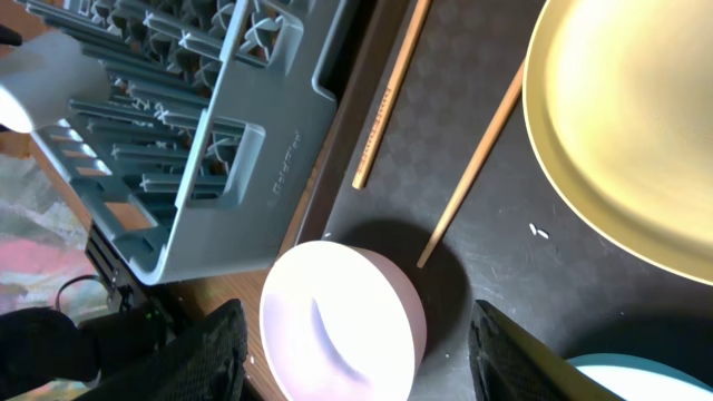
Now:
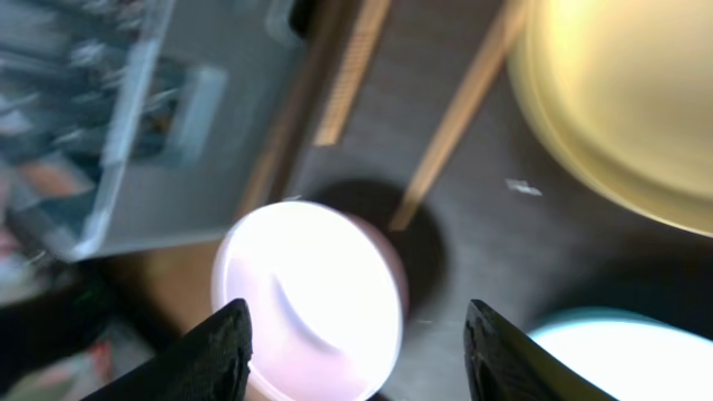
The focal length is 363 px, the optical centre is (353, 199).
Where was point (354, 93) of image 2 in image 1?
[379, 141]
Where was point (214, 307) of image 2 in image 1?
[257, 332]
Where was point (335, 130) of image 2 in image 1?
[363, 174]
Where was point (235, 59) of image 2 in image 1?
[275, 118]
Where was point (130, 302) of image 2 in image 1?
[187, 323]
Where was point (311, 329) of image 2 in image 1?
[341, 356]
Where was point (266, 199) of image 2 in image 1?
[299, 239]
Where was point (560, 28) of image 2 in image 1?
[564, 83]
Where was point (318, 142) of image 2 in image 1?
[347, 184]
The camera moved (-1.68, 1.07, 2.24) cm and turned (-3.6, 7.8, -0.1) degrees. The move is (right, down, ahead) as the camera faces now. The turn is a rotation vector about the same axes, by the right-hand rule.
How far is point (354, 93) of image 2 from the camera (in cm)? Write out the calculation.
Match in image 1: (379, 141)
Lens distortion: small
With the camera's turn undone = (379, 141) rotated by (3.6, -7.8, 0.1) degrees = (330, 117)
Parallax in x = 330 - 354 = -24 px
Pixels from centre = 330 - 353 = -23 px
Depth = (focal length * move right - pixels from centre * move ahead) / parallax = (363 * (-1.68) - (-23) * 2.24) / (-24) = (-609.84 - (-51.52)) / (-24) = -558.32 / (-24) = 23.3 cm
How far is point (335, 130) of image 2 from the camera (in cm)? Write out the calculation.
Match in image 1: (363, 174)
Lens distortion: small
With the camera's turn undone = (363, 174) rotated by (3.6, -7.8, 0.1) degrees = (313, 151)
Parallax in x = 313 - 335 = -22 px
Pixels from centre = 313 - 353 = -40 px
Depth = (focal length * move right - pixels from centre * move ahead) / parallax = (363 * (-1.68) - (-40) * 2.24) / (-22) = (-609.84 - (-89.6)) / (-22) = -520.24 / (-22) = 23.6 cm
